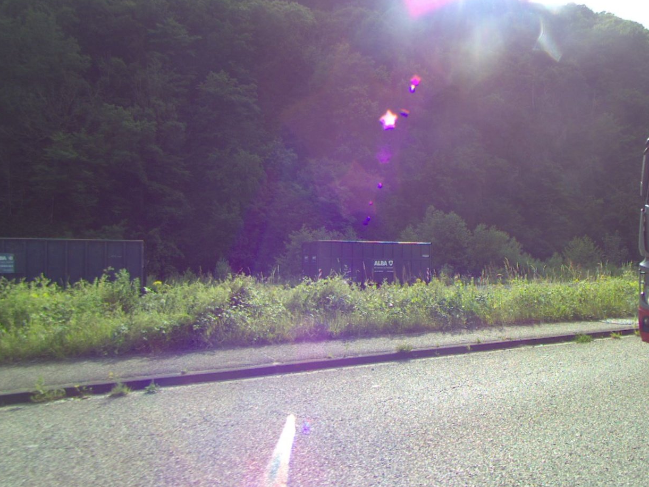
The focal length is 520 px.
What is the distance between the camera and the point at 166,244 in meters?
71.4

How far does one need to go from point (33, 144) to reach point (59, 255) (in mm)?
61289

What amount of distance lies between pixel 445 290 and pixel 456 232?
36618 mm

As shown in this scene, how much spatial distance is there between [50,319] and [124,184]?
7953 centimetres

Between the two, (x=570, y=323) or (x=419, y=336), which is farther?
(x=570, y=323)

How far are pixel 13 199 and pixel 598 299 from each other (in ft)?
244

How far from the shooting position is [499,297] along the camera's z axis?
416 inches

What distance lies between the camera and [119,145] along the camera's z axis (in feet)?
231

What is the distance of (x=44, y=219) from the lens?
69957mm

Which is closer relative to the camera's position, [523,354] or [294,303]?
[523,354]

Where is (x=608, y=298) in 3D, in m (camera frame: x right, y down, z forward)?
(6.49, 1.21, 11.57)

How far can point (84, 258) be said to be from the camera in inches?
908

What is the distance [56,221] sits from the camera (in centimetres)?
7011

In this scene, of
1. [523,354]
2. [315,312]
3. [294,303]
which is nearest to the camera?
[523,354]

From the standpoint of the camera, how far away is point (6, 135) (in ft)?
246

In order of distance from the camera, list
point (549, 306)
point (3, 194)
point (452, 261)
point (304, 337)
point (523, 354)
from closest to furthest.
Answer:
point (523, 354)
point (304, 337)
point (549, 306)
point (452, 261)
point (3, 194)

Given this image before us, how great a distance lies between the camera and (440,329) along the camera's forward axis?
846cm

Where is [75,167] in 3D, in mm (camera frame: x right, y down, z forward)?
(-30859, -9072, 67102)

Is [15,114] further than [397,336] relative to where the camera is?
Yes

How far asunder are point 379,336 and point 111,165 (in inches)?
2875

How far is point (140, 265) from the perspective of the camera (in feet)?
79.6

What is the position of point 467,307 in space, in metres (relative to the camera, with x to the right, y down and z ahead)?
(2.69, 1.15, 9.69)

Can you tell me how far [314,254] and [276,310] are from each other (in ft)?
62.5
